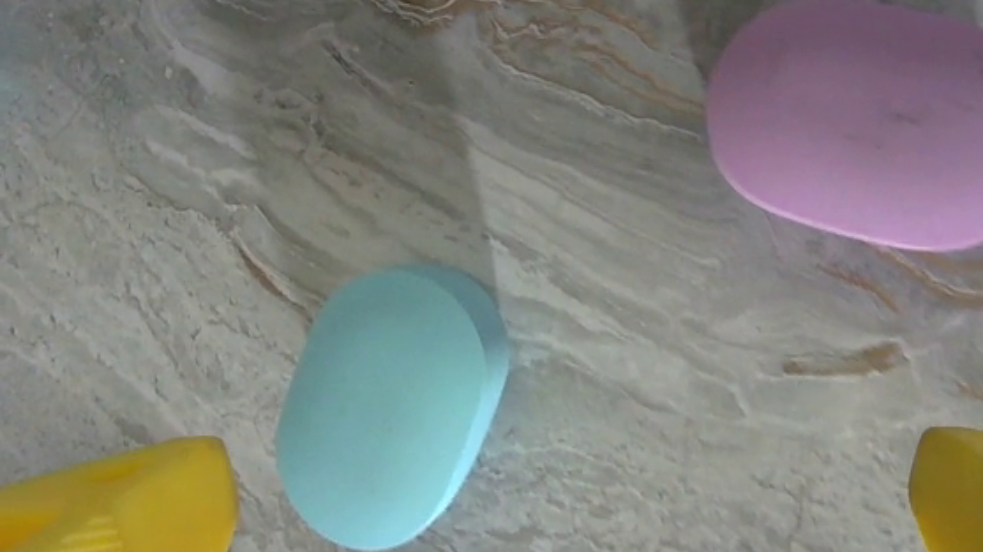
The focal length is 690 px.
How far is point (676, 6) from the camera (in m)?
0.15
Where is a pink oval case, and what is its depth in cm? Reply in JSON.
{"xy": [872, 122], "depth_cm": 11.7}
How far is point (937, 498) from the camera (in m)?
0.09
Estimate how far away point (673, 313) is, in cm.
15.0
